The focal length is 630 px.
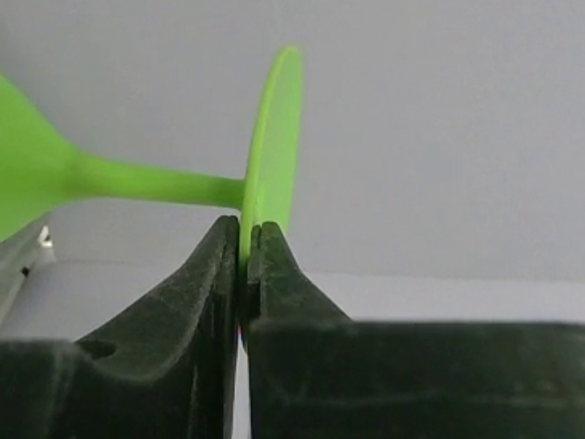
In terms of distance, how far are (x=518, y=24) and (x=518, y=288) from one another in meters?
0.256

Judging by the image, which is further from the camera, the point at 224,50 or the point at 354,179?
the point at 354,179

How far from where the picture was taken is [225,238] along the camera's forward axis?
134mm

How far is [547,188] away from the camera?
1.546 feet

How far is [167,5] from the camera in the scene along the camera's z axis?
0.413 metres

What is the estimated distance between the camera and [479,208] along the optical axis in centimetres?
50.1

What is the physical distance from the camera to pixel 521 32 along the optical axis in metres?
0.378

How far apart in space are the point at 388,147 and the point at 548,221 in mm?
140

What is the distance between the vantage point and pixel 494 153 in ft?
1.501

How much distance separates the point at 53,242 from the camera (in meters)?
0.664

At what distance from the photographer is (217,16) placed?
1.353ft

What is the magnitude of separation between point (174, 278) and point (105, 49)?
0.389 metres

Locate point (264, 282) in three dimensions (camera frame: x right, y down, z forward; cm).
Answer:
(-0.5, 1.0, 10.5)

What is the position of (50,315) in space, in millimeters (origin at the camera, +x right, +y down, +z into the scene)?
(-240, 95, 630)

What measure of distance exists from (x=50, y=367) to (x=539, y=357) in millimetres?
27

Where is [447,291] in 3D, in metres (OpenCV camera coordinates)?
(0.135, 0.062, 0.565)

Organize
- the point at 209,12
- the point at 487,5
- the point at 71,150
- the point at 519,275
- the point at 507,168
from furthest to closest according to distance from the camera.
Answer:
the point at 519,275 > the point at 507,168 > the point at 209,12 > the point at 487,5 > the point at 71,150

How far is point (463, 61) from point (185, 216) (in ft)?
0.971

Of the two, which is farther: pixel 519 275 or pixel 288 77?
pixel 519 275

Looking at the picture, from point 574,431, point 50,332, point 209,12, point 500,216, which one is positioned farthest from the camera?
point 50,332

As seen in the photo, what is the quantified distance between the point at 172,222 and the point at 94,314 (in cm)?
12.3

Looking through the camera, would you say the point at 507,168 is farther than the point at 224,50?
Yes

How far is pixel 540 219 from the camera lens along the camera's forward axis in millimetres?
497
